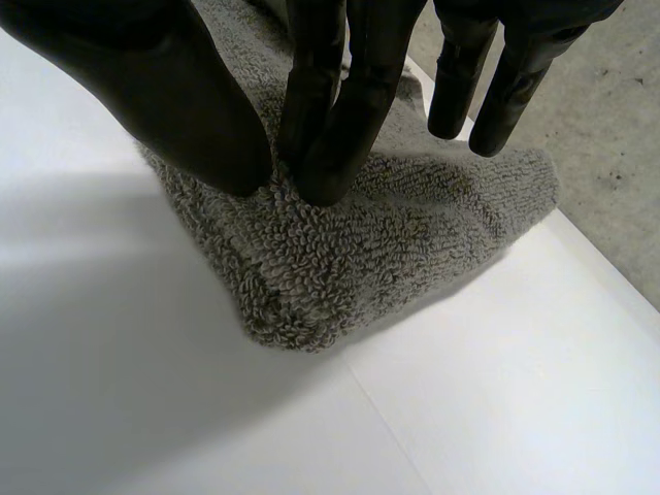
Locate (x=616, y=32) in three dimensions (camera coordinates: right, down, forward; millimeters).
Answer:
(362, -265, 503)

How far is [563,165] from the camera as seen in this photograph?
55.7 cm

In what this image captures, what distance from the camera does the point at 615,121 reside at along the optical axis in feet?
1.689

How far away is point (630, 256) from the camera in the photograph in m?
0.522

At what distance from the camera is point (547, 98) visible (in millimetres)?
558

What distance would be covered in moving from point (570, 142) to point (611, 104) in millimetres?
62

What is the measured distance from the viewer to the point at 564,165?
55.6 centimetres

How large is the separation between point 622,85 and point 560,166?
11.7 cm

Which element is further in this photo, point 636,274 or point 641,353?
point 636,274

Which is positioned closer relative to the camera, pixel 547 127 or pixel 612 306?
pixel 612 306

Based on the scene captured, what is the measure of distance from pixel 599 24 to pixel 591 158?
16.8cm

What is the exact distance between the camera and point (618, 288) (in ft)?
1.553

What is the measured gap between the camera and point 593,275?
452 millimetres

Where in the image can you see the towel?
(340, 258)

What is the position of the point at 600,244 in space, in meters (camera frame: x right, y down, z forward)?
(0.368, 0.001, 0.540)

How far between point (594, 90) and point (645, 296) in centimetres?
27.5

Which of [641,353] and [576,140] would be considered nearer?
[641,353]

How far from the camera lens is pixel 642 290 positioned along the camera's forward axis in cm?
51.8
